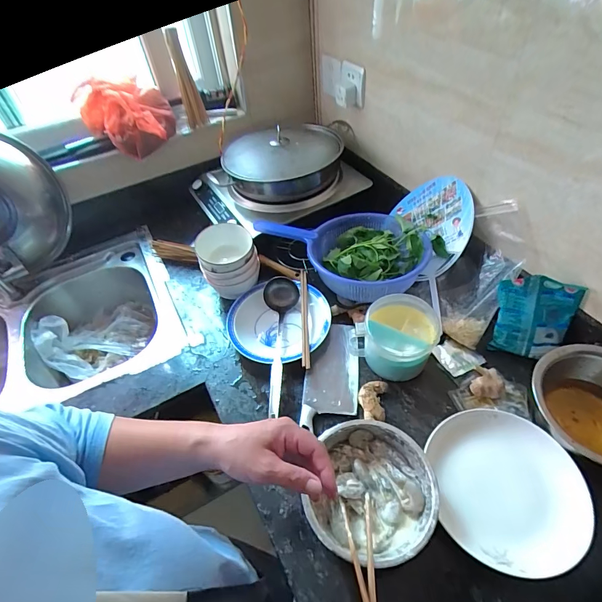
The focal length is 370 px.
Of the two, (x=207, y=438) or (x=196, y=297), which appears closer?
(x=207, y=438)

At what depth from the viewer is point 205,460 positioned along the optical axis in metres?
0.37

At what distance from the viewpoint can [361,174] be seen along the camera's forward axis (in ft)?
3.11

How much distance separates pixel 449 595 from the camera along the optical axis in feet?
1.53

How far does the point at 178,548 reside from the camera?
0.835ft

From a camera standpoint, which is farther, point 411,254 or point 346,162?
point 346,162

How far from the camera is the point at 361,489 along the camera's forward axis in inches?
20.39

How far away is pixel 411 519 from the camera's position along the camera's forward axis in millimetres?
497

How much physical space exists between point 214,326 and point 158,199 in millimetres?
443

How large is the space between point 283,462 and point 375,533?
0.23 m

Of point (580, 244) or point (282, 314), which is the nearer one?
point (580, 244)

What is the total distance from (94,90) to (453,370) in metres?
0.98

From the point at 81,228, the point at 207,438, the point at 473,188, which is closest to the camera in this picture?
the point at 207,438

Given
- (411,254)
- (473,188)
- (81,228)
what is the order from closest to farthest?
(473,188) < (411,254) < (81,228)

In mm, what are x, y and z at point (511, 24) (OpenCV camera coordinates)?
(293, -385, 516)

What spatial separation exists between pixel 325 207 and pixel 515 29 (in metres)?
0.47

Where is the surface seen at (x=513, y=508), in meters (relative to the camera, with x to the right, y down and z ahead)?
(0.286, 0.280, 0.499)

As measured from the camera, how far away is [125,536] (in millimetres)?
235

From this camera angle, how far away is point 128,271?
959mm

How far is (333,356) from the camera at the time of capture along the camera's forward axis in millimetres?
697

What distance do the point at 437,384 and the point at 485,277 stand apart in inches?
9.06

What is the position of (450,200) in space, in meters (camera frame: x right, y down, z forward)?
(0.298, -0.199, 0.737)

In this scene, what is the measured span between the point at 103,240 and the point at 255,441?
0.83 m
